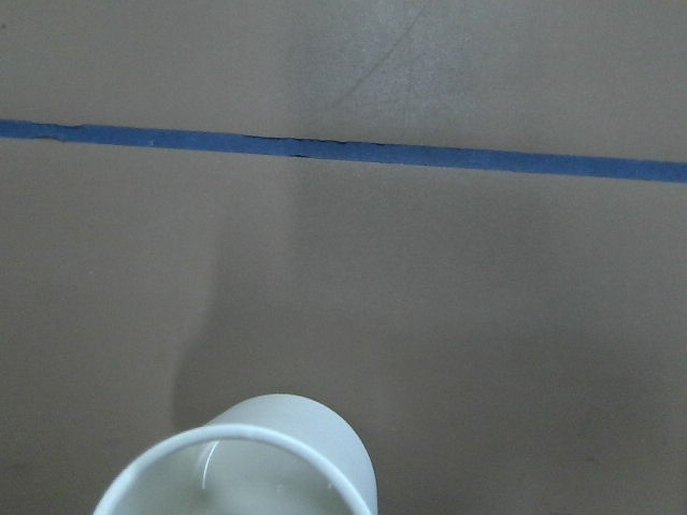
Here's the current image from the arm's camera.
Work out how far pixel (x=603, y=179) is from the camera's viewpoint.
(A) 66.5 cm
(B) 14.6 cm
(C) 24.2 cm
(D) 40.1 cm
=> C
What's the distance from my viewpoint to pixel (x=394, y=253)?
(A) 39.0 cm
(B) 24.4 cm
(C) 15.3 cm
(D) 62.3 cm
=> B
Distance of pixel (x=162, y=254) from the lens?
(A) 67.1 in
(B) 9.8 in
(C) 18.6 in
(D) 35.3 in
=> B
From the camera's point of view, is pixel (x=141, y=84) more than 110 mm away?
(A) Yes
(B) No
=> A
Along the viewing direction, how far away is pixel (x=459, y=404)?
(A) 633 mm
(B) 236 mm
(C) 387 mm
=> B
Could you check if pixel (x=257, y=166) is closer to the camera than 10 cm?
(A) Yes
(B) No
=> B
